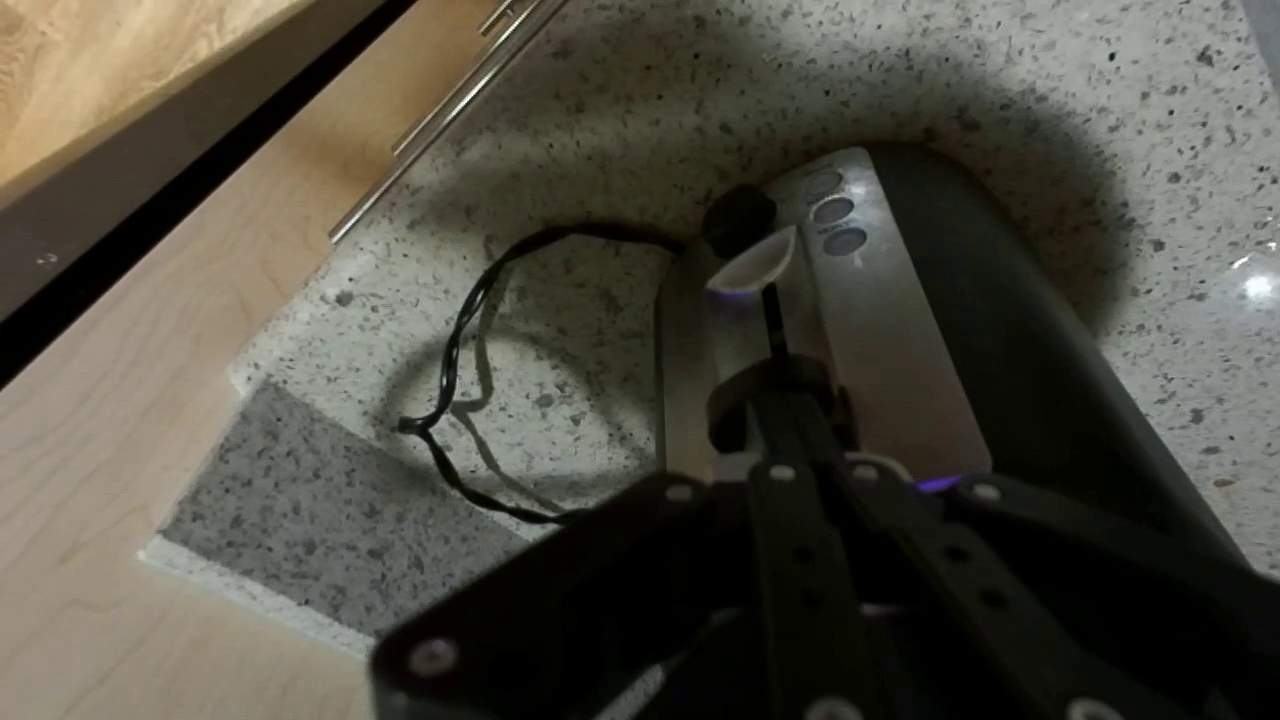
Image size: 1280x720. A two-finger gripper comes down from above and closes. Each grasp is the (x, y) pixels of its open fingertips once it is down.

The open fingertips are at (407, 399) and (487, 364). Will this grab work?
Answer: Yes

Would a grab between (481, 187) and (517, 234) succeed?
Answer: No

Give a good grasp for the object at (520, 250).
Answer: [[494, 223], [533, 277]]

